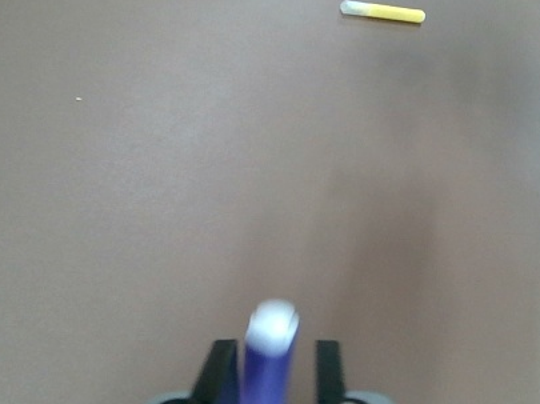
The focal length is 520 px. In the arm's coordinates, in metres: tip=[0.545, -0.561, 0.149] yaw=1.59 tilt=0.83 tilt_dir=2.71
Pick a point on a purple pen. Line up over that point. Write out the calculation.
Purple pen: pixel (267, 396)
Going straight down, the gripper lands at: (256, 384)
Gap right in the image ≈ 0.004 m
Gap up in the image ≈ -0.004 m
Image right, in the arm's axes = (cos(yaw), sin(yaw)) = (cos(1.59), sin(1.59)) = (-0.019, 1.000)
Image up, in the arm's axes = (-sin(yaw), cos(yaw)) = (-1.000, -0.019)
Move = gap right × image right + gap up × image up = 0.004 × (-0.019, 1.000) + (-0.004) × (-1.000, -0.019) = (0.004, 0.004) m
Target = tip + move = (0.545, -0.561) + (0.004, 0.004) = (0.549, -0.557) m
Length of the move = √(0.004² + 0.004²) = 0.006 m
Lined up already (within 0.02 m)? 0.006 < 0.02, so yes
